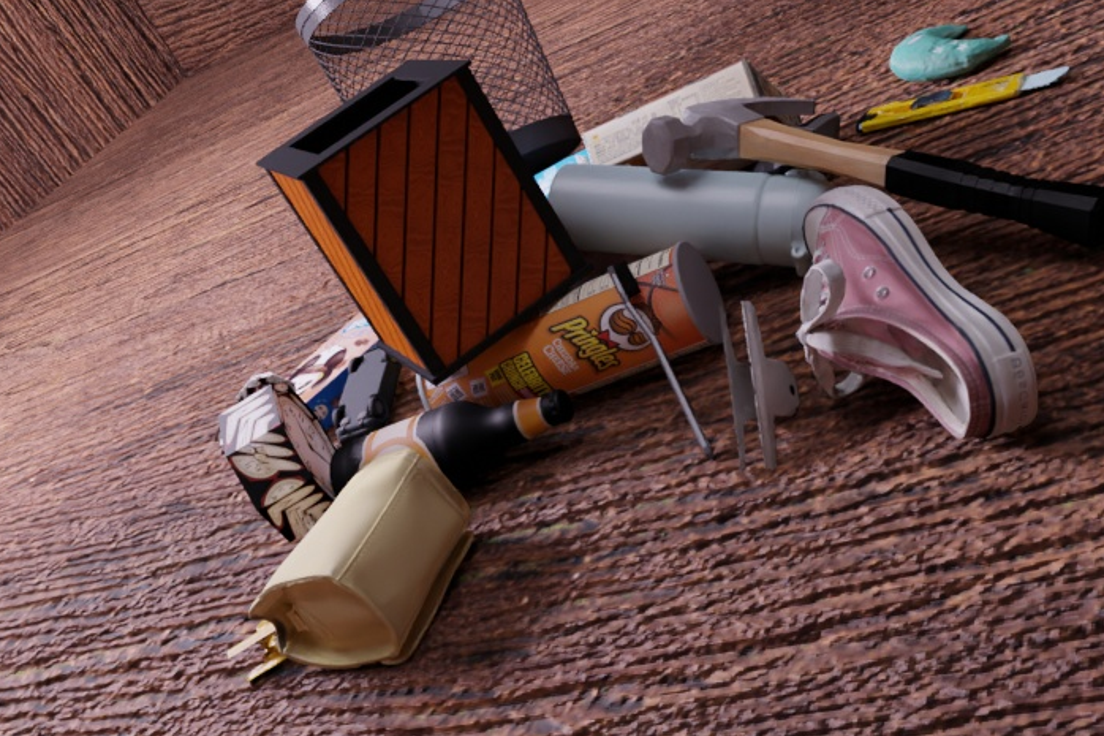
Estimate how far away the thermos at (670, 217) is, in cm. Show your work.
Opposite edges: (546, 195), (807, 213)
Physical size across the view ~ 18.9 cm
Apparent size = sqrt((807 - 546)**2 + (213 - 195)**2) = 262 px
Focal length ~ 1450 px
Depth = focal length * physical size / apparent size = 1450 * 18.9 / 262 = 104.6 cm
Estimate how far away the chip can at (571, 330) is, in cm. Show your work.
Opposite edges: (421, 398), (717, 285)
Physical size across the view ~ 22.6 cm
Apparent size = sqrt((717 - 421)**2 + (398 - 285)**2) = 317 px
Depth = focal length * physical size / apparent size = 1450 * 22.6 / 317 = 103.4 cm
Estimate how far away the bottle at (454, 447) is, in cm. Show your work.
Opposite edges: (337, 447), (567, 421)
Physical size across the view ~ 16.1 cm
Apparent size = sqrt((567 - 337)**2 + (447 - 421)**2) = 231 px
Depth = focal length * physical size / apparent size = 1450 * 16.1 / 231 = 101.1 cm
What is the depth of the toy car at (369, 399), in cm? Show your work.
Opposite edges: (377, 344), (358, 437)
Physical size across the view ~ 7.8 cm
Apparent size = sqrt((377 - 358)**2 + (437 - 344)**2) = 95 px
Depth = focal length * physical size / apparent size = 1450 * 7.8 / 95 = 119.1 cm
